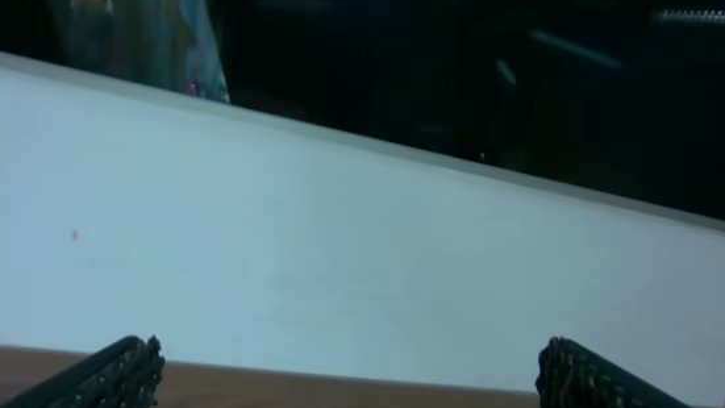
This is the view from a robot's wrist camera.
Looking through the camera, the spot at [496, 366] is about 76 centimeters away.
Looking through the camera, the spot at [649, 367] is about 85 centimeters away.
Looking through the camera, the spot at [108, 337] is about 58 centimeters away.
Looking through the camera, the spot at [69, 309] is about 56 centimeters away.
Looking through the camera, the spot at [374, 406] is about 62 centimeters away.
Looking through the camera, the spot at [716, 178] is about 87 centimeters away.
